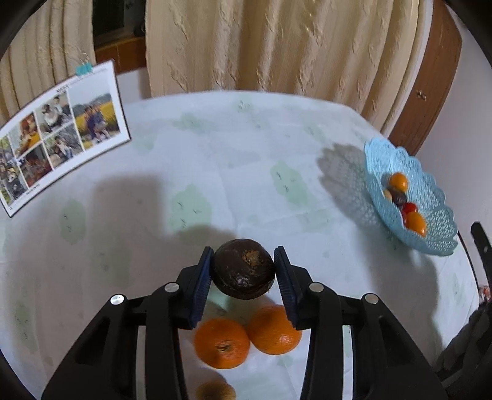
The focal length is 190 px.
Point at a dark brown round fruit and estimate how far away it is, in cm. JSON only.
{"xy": [243, 272], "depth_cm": 10.0}
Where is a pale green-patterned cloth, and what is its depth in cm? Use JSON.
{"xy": [246, 154], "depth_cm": 25.1}
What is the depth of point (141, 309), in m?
0.06
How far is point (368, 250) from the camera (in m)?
0.18
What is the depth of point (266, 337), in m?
0.10
